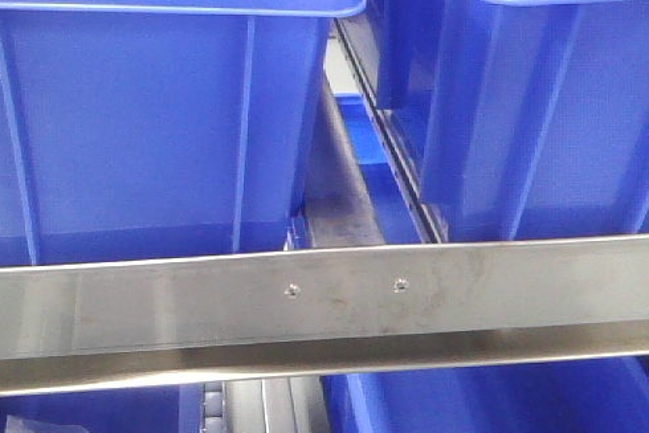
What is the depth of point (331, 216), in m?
0.354
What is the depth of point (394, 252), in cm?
33.4
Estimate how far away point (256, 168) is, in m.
0.318
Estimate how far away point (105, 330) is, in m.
0.348
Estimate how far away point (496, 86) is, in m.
0.299
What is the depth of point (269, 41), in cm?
28.0
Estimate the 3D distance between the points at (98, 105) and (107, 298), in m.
0.108
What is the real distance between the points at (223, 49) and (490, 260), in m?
0.182
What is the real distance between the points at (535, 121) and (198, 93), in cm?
15.8
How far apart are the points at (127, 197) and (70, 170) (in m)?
0.031
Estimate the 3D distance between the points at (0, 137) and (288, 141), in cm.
13.1
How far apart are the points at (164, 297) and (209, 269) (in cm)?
3.0
